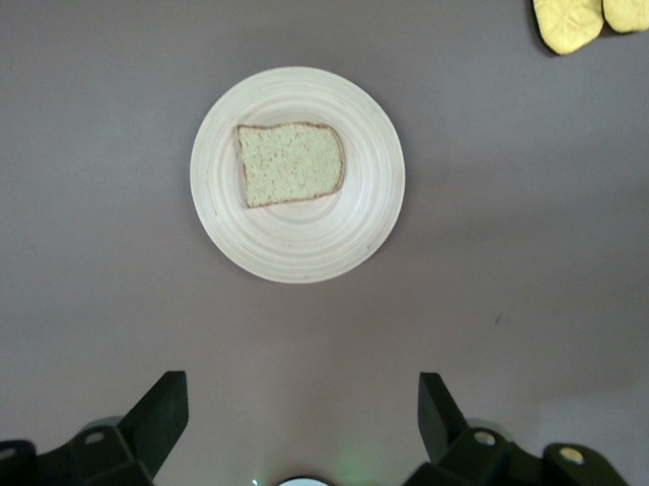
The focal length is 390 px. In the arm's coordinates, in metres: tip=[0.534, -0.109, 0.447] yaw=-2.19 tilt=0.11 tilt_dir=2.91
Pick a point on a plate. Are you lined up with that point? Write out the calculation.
Plate: pixel (307, 242)
Going straight down, the gripper lands at: (308, 234)
Offset right in the image ≈ -0.001 m
Offset up in the image ≈ -0.012 m
Image right, in the arm's axes = (cos(yaw), sin(yaw)) = (cos(-2.19), sin(-2.19)) = (-0.580, -0.814)
Image up, in the arm's axes = (-sin(yaw), cos(yaw)) = (0.814, -0.580)
Move = offset right × image right + offset up × image up = -0.001 × (-0.580, -0.814) + (-0.012) × (0.814, -0.580) = (-0.009, 0.008) m
New position = tip + move = (0.534, -0.109) + (-0.009, 0.008) = (0.525, -0.101) m
Distance to move = √((-0.009)² + 0.008²) = 0.012 m
Lined up (within 0.02 m)? 0.012 < 0.02, so yes
